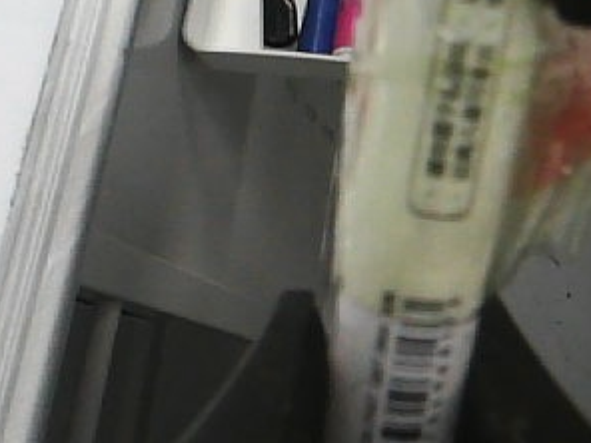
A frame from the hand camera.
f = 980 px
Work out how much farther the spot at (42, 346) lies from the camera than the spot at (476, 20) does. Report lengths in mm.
I'd say 184 mm.
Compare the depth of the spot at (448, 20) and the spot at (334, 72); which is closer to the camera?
That would be the spot at (448, 20).
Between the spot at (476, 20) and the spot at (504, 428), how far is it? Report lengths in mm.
Best guess: 35 mm.
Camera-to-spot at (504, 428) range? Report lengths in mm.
Approximately 86 mm.
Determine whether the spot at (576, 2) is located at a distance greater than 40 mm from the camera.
yes
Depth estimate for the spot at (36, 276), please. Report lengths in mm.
The depth is 265 mm.
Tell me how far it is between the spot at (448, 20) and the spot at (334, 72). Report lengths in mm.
Just about 349 mm.
